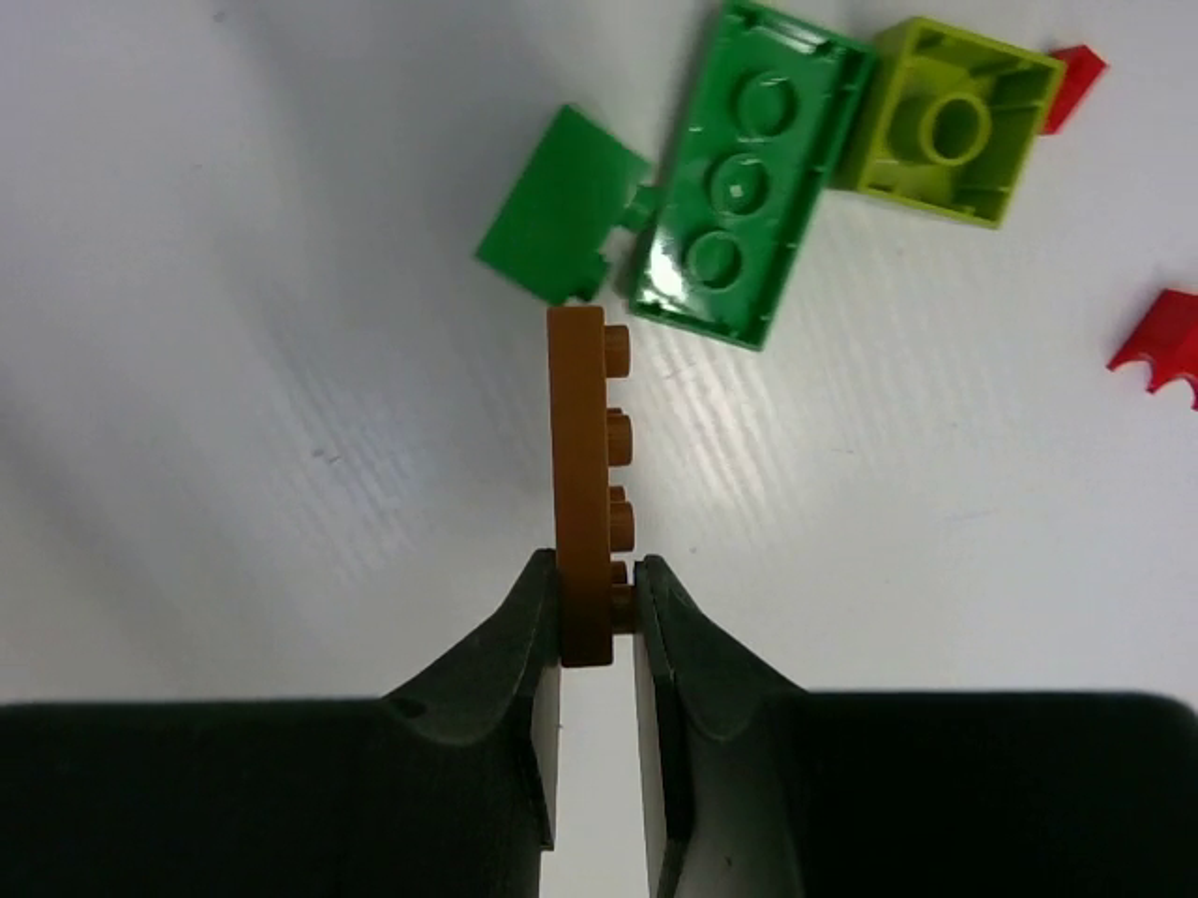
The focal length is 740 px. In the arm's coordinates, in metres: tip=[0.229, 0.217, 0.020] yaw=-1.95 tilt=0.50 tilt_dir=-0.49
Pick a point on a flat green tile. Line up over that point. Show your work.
Flat green tile: at (558, 229)
Where the gripper would land: (598, 564)
Error right in the picture ≈ -0.006 m
Error up in the picture ≈ 0.066 m
Picture right, in the arm's axes = (cos(yaw), sin(yaw)) = (cos(-1.95), sin(-1.95)) = (-0.370, -0.929)
Picture up, in the arm's axes = (-sin(yaw), cos(yaw)) = (0.929, -0.370)
Move = error right * picture right + error up * picture up = -0.006 * (-0.370, -0.929) + 0.066 * (0.929, -0.370) = (0.064, -0.019) m
Goal = tip + move = (0.229, 0.217) + (0.064, -0.019) = (0.293, 0.198) m
Length of the move = sqrt(0.064^2 + (-0.019)^2) = 0.067 m
Already lined up (within 0.02 m)? 0.067 >= 0.02, so no
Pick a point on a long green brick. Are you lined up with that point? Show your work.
Long green brick: at (749, 173)
Where the gripper would land: (598, 564)
Error right in the picture ≈ 0.035 m
Error up in the picture ≈ 0.075 m
Picture right, in the arm's axes = (cos(yaw), sin(yaw)) = (cos(-1.95), sin(-1.95)) = (-0.370, -0.929)
Picture up, in the arm's axes = (-sin(yaw), cos(yaw)) = (0.929, -0.370)
Move = error right * picture right + error up * picture up = 0.035 * (-0.370, -0.929) + 0.075 * (0.929, -0.370) = (0.057, -0.060) m
Goal = tip + move = (0.229, 0.217) + (0.057, -0.060) = (0.286, 0.157) m
Length of the move = sqrt(0.057^2 + (-0.060)^2) = 0.083 m
Lined up (within 0.02 m)? 0.083 >= 0.02, so no
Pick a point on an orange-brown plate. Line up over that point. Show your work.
Orange-brown plate: at (590, 451)
Where the gripper would land: (598, 564)
Error right in the picture ≈ -0.001 m
Error up in the picture ≈ 0.031 m
Picture right, in the arm's axes = (cos(yaw), sin(yaw)) = (cos(-1.95), sin(-1.95)) = (-0.370, -0.929)
Picture up, in the arm's axes = (-sin(yaw), cos(yaw)) = (0.929, -0.370)
Move = error right * picture right + error up * picture up = -0.001 * (-0.370, -0.929) + 0.031 * (0.929, -0.370) = (0.029, -0.011) m
Goal = tip + move = (0.229, 0.217) + (0.029, -0.011) = (0.258, 0.206) m
Length of the move = sqrt(0.029^2 + (-0.011)^2) = 0.031 m
Already lined up (within 0.02 m)? 0.031 >= 0.02, so no
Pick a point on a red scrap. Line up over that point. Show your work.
Red scrap: at (1161, 345)
Where the gripper would land: (598, 564)
Error right in the picture ≈ 0.137 m
Error up in the picture ≈ 0.036 m
Picture right, in the arm's axes = (cos(yaw), sin(yaw)) = (cos(-1.95), sin(-1.95)) = (-0.370, -0.929)
Picture up, in the arm's axes = (-sin(yaw), cos(yaw)) = (0.929, -0.370)
Move = error right * picture right + error up * picture up = 0.137 * (-0.370, -0.929) + 0.036 * (0.929, -0.370) = (-0.017, -0.141) m
Goal = tip + move = (0.229, 0.217) + (-0.017, -0.141) = (0.212, 0.076) m
Length of the move = sqrt((-0.017)^2 + (-0.141)^2) = 0.142 m
Already lined up (within 0.02 m)? 0.142 >= 0.02, so no
